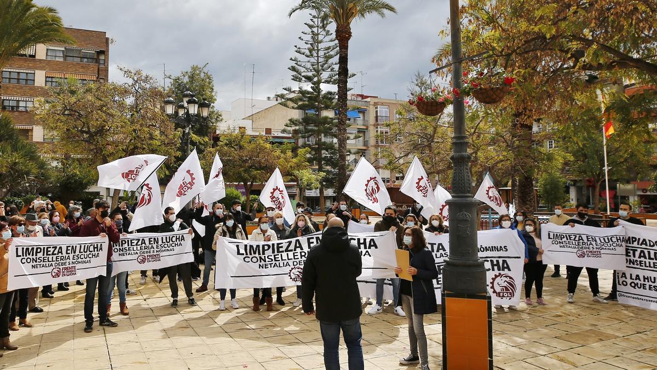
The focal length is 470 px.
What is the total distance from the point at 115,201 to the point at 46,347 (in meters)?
14.0

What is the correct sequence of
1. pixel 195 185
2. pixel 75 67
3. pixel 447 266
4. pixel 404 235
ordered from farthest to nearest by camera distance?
pixel 75 67 > pixel 195 185 > pixel 404 235 > pixel 447 266

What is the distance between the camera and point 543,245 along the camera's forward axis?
9969mm

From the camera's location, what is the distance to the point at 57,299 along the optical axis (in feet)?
32.3

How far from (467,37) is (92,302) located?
35.5 feet

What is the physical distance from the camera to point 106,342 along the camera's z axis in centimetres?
676

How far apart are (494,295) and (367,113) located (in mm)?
56730

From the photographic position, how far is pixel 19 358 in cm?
613

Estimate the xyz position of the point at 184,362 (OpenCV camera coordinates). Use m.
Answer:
(-1.82, 2.24, 5.96)

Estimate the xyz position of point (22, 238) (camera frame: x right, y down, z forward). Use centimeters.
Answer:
(-455, 79, 702)

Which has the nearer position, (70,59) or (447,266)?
(447,266)

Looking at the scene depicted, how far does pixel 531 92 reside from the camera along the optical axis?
35.1ft

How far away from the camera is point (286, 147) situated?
41906mm

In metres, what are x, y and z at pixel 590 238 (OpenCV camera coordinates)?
(5.23, 1.07, 9.40)

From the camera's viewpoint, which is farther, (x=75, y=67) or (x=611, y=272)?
(x=75, y=67)

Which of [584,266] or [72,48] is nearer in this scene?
[584,266]

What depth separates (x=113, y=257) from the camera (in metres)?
8.30

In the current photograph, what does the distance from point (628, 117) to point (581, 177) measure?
1409 inches

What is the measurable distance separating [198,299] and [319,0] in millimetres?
14511

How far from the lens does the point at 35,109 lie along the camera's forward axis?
77.6 feet

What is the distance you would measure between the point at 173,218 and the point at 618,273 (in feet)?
29.4

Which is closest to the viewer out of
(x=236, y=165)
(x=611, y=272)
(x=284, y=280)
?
(x=284, y=280)

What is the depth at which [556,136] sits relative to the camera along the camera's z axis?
18.3 meters
